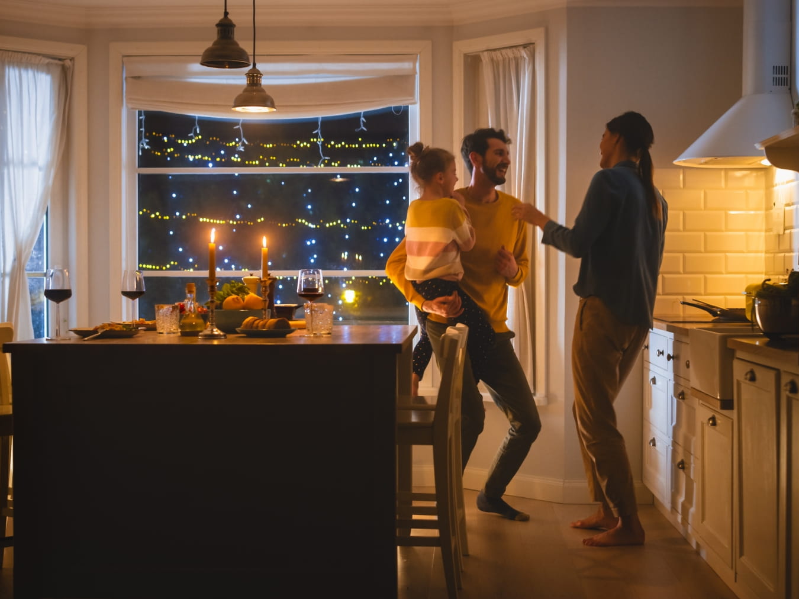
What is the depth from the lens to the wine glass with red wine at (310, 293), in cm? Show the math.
Edge pixels: (310, 268), (310, 335)
Actual span across the line of sight ≈ 22.0 cm
Span in the image = 335 − 268 = 67 px
Focal length ≈ 830 px
Distance from the camera = focal length × actual span / span in the image = 830 × 22.0 / 67 = 272.5 cm
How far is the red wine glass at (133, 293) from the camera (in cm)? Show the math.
Edge pixels: (133, 270), (133, 323)
Actual span across the line of sight ≈ 18.8 cm
Span in the image = 323 − 270 = 53 px
Distance from the camera = focal length × actual span / span in the image = 830 × 18.8 / 53 = 294.4 cm
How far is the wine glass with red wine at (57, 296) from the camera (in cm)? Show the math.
Edge pixels: (53, 267), (66, 336)
Actual span across the line of sight ≈ 24.1 cm
Span in the image = √((66 − 53)² + (336 − 267)²) = 70 px
Distance from the camera = focal length × actual span / span in the image = 830 × 24.1 / 70 = 285.8 cm
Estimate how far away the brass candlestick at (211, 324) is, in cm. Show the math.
Edge pixels: (212, 277), (212, 339)
Actual span across the line of sight ≈ 21.1 cm
Span in the image = 339 − 277 = 62 px
Distance from the camera = focal length × actual span / span in the image = 830 × 21.1 / 62 = 282.5 cm
